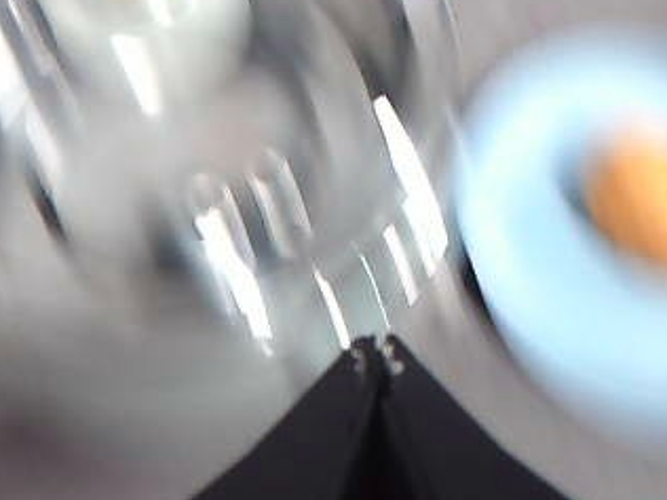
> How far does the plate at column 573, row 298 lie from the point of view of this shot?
About 46.9 centimetres
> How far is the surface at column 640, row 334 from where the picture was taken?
About 46.4 centimetres
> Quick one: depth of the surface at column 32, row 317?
About 32.8 centimetres
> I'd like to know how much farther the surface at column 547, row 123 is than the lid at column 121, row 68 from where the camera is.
About 14.9 centimetres
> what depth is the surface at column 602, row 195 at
About 48.8 centimetres
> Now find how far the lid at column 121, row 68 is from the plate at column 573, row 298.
About 24.4 centimetres
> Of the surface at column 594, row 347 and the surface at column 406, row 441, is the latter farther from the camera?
No
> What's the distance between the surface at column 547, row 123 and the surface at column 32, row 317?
About 29.3 centimetres
